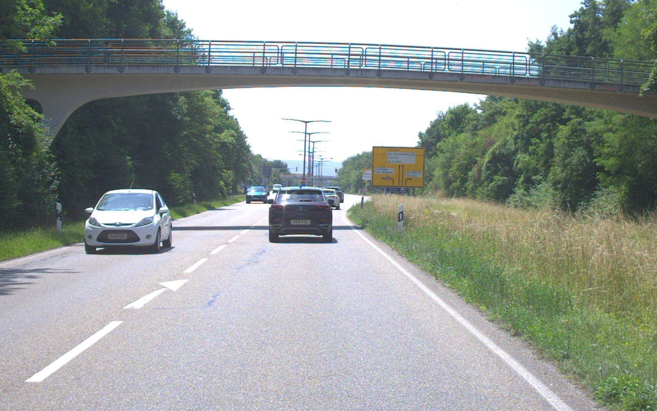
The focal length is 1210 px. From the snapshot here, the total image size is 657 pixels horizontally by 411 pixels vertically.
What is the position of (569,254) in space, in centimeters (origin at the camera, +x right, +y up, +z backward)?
(349, -71, -1752)

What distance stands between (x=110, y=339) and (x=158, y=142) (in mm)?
61828

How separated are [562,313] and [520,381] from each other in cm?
439

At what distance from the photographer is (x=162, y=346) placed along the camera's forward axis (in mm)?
11519

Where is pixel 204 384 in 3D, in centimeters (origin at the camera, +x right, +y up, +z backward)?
(-95, -137, -930)

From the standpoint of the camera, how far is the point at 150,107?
2588 inches

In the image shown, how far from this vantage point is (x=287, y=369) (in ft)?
33.0

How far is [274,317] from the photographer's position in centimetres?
1402

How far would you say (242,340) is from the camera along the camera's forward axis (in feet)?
39.2

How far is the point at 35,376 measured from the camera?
9.74m

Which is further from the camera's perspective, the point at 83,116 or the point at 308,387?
the point at 83,116

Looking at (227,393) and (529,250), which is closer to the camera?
(227,393)

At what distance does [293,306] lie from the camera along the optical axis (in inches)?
605

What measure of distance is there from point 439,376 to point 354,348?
5.91 ft

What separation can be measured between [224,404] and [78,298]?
27.5 ft

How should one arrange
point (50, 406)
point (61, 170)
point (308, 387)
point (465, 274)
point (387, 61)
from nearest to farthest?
point (50, 406) < point (308, 387) < point (465, 274) < point (61, 170) < point (387, 61)

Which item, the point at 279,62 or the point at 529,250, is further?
the point at 279,62

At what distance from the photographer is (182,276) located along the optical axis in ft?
66.0

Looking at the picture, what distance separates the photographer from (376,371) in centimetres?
1006

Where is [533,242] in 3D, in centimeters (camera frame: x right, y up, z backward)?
(358, -64, -2110)

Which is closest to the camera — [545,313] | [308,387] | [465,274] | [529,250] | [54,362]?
[308,387]

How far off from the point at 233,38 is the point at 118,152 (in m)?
17.6

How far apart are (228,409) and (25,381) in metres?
2.08
